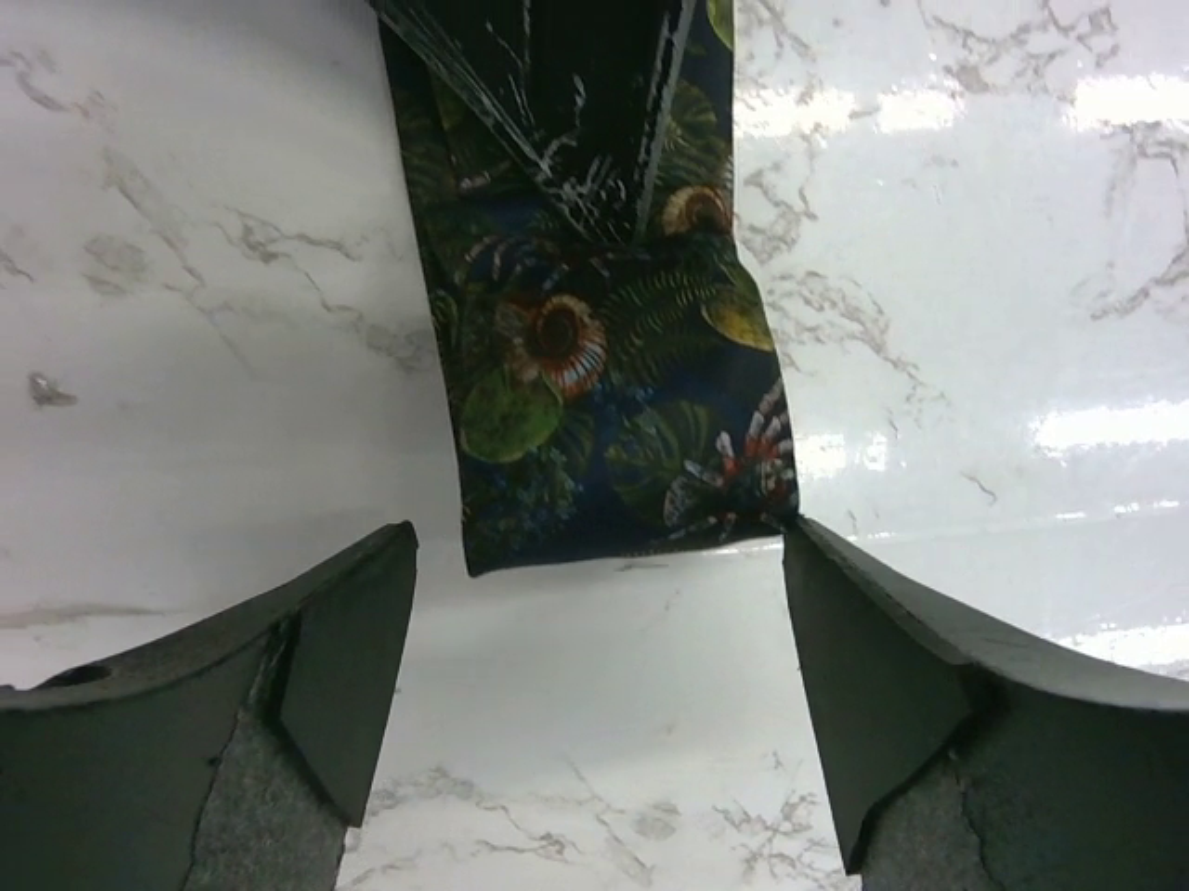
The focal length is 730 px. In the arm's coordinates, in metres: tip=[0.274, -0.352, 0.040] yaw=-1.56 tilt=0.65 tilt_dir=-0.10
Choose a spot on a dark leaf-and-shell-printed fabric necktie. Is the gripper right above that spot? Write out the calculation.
Dark leaf-and-shell-printed fabric necktie: at (614, 370)
Spot straight below the gripper: (597, 540)
Offset right in the picture: about 0.002 m
Offset up in the picture: about 0.036 m
Picture right, in the arm's axes = (cos(yaw), sin(yaw)) = (cos(-1.56), sin(-1.56)) = (0.011, -1.000)
Picture up, in the arm's axes = (-sin(yaw), cos(yaw)) = (1.000, 0.011)
Move = offset right * picture right + offset up * picture up = 0.002 * (0.011, -1.000) + 0.036 * (1.000, 0.011) = (0.036, -0.002) m
Goal = tip + move = (0.274, -0.352) + (0.036, -0.002) = (0.310, -0.354) m
Length of the move = sqrt(0.036^2 + (-0.002)^2) = 0.036 m
Lined up (within 0.02 m)? 0.036 >= 0.02, so no
